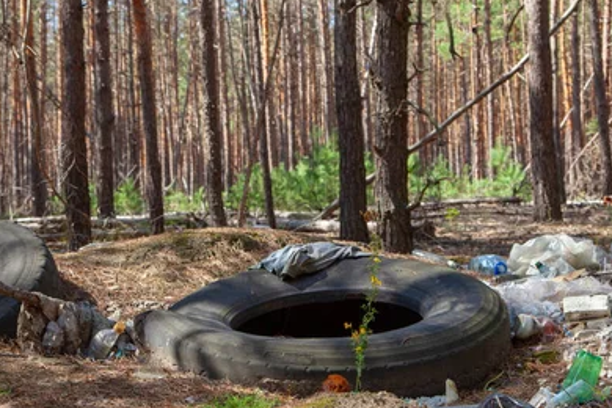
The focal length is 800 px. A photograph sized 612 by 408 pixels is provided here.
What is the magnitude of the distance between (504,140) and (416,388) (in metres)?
29.6

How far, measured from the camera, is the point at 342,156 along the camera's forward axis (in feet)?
31.4

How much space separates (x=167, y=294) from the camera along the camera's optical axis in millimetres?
6796

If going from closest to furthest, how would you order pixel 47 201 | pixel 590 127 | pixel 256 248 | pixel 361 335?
pixel 361 335, pixel 256 248, pixel 47 201, pixel 590 127

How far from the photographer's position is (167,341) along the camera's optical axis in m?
5.12

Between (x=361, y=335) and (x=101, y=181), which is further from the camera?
(x=101, y=181)

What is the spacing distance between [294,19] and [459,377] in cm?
2685

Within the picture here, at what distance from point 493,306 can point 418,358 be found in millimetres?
935

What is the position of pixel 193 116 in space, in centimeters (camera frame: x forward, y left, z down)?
(4174, 574, -449)

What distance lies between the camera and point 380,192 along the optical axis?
26.1 ft

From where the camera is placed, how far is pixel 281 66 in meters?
32.6

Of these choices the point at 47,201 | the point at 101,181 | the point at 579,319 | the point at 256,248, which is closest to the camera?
the point at 579,319

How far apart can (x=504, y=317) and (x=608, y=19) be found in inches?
790

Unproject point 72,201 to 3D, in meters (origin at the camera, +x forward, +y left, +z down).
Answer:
(11.48, 3.23, -0.04)

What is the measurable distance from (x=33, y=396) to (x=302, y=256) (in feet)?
8.08

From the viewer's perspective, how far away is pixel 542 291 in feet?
21.0

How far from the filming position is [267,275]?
623 cm

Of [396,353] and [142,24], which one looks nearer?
[396,353]

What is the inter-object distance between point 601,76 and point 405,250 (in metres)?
10.9

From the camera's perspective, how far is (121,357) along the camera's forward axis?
5347 mm

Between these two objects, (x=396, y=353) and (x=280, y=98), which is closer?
(x=396, y=353)

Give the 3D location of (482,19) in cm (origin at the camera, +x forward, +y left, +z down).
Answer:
(2830, -634, -663)

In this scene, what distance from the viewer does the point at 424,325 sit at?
4.99m
